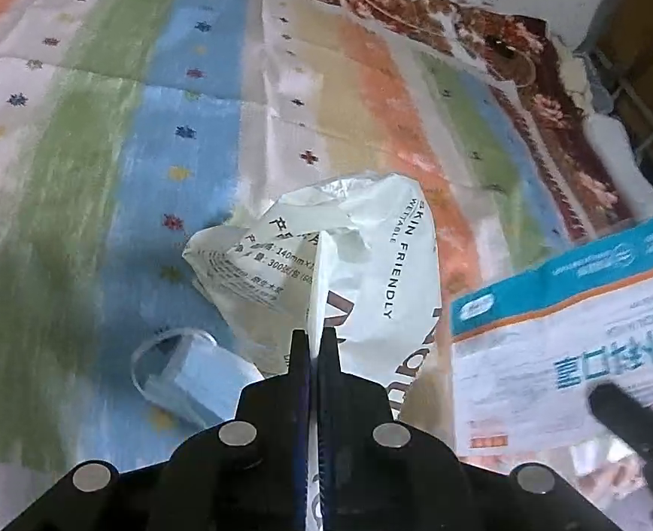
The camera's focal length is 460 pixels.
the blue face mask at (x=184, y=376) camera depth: 0.322 metres
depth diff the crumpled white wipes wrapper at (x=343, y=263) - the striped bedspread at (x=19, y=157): -0.218 metres
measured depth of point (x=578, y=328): 0.203 metres
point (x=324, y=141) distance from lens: 0.553 metres
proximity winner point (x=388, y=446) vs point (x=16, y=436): point (x=388, y=446)
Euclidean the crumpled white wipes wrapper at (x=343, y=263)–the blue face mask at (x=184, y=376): 0.235 metres
